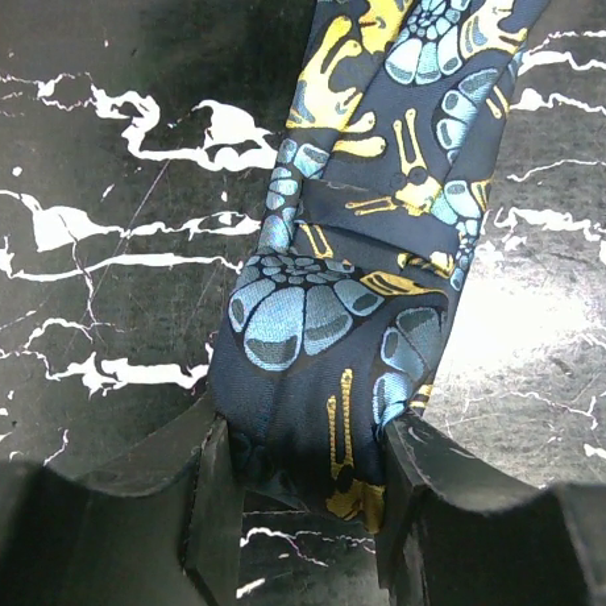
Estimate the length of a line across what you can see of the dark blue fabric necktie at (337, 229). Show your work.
Physical size ≈ 6.4 cm
Edge pixels: (266, 208), (468, 268)
Apparent size = √((468 - 266)² + (268 - 208)²) = 211 px
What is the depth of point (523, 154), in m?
0.165
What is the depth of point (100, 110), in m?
0.162
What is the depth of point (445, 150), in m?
0.152
